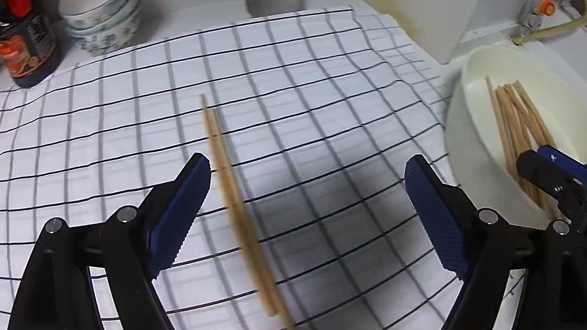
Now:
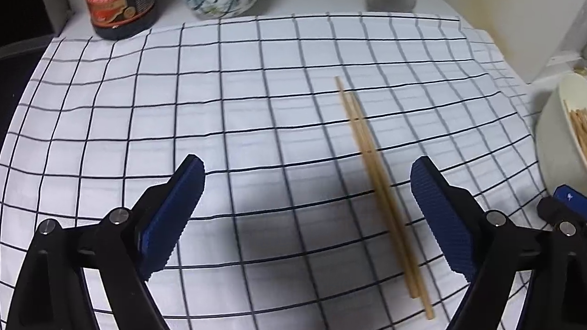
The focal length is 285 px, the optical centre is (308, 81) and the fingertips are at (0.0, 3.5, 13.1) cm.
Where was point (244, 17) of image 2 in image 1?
[124, 49]
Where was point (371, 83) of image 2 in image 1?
[238, 96]
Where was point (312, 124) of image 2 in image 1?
[172, 145]
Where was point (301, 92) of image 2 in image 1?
[167, 115]
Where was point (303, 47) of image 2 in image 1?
[173, 69]
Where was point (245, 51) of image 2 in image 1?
[122, 82]
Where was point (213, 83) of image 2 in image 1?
[96, 117]
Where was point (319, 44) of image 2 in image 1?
[189, 64]
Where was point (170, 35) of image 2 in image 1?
[65, 76]
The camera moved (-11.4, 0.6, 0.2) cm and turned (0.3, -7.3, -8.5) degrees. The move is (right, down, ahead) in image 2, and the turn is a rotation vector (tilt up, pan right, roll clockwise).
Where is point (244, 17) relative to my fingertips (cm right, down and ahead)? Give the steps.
Match in image 1: (124, 49)
Lens distortion: too large to triangulate
Estimated depth ~ 35.0 cm
Right of the camera ~ -8.1 cm
Down from the camera ~ -8.1 cm
From the fingertips = (right, down, depth) - fingertips = (-8.1, -8.1, 35.0) - (0.0, 3.5, 13.1) = (-8.1, -11.6, 21.9) cm
Between the fingers? no
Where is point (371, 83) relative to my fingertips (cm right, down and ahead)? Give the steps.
Match in image 1: (238, 96)
Lens distortion: small
Without the rotation = (238, 96) rotated by (-0.3, 7.3, 8.5) degrees = (274, 90)
Disparity in x = 274 - 371 = -97 px
Pixels from centre = 274 - 308 = -34 px
Depth = (focal length * move right - pixels from centre * move ahead) / disparity = (285 * (-11.4) - (-34) * 0.2) / (-97) = (-3249 - (-6.8)) / (-97) = -3242.2 / (-97) = 33.4 cm
Right of the camera ~ 7.6 cm
Down from the camera ~ 0.3 cm
From the fingertips = (right, down, depth) - fingertips = (7.6, 0.3, 33.4) - (0.0, 3.5, 13.1) = (7.6, -3.2, 20.3) cm
Between the fingers? no
